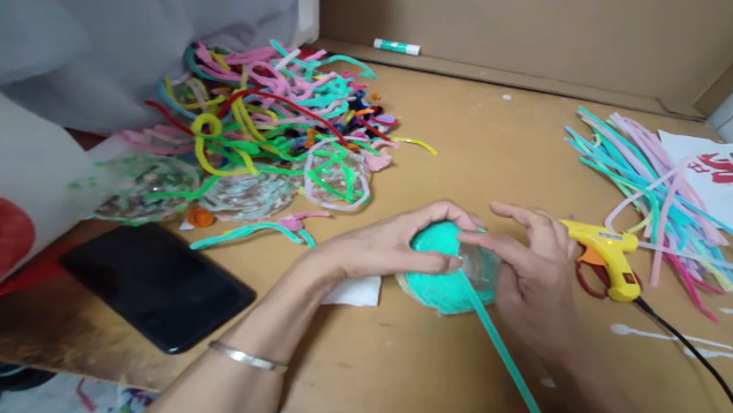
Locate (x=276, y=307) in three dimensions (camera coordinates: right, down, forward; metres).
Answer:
(-0.062, 0.096, 0.286)

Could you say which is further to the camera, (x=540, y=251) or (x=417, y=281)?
(x=417, y=281)

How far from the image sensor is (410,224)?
11.72 inches

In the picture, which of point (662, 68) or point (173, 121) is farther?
point (662, 68)

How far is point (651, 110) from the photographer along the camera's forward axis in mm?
642

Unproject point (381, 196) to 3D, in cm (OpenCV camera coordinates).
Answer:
(2.2, -1.7, 45.9)

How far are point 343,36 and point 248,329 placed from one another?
2.449ft

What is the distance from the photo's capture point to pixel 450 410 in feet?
0.986

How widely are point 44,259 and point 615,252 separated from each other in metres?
0.564

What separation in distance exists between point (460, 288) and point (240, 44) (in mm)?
512

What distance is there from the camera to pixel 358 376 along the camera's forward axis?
0.321 m

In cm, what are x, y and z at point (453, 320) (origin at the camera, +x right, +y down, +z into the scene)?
(8.5, 14.3, 35.0)

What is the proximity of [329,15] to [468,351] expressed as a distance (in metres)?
0.810

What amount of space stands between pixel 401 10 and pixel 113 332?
792mm

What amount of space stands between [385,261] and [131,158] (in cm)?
31.6

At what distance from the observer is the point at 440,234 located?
30.9 centimetres

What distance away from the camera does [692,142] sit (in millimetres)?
569

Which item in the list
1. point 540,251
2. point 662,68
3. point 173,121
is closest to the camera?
point 540,251

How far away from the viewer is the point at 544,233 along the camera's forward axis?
26.4 centimetres

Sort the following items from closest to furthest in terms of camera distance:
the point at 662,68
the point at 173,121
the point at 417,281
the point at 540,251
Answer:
1. the point at 540,251
2. the point at 417,281
3. the point at 173,121
4. the point at 662,68

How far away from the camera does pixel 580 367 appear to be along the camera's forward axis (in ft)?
0.793

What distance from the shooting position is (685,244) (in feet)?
1.286
